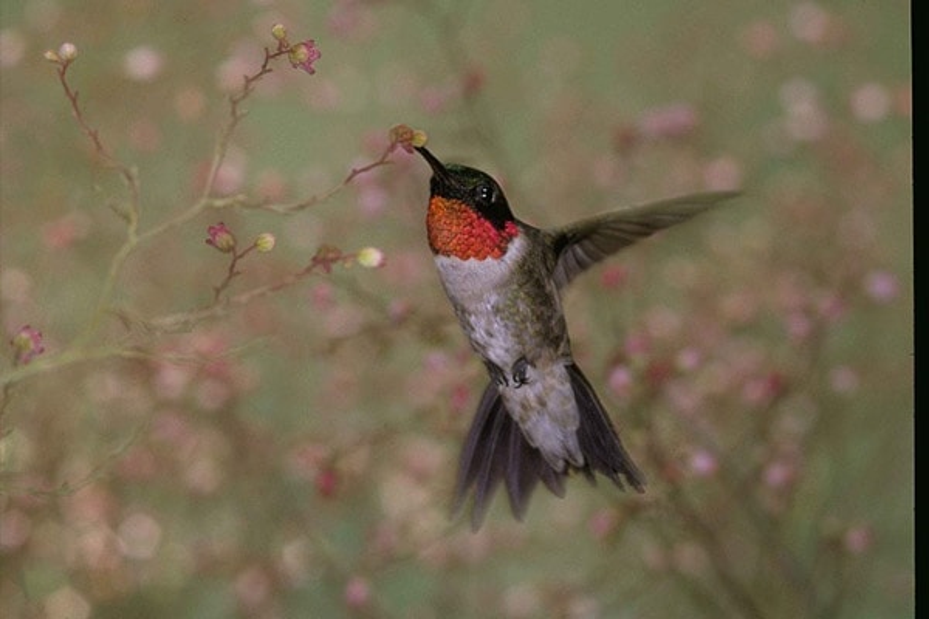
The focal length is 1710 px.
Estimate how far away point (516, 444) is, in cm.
38.4
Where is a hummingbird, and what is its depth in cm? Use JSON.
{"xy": [528, 333], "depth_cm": 35.4}
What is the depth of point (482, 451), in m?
0.380
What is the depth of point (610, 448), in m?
0.366
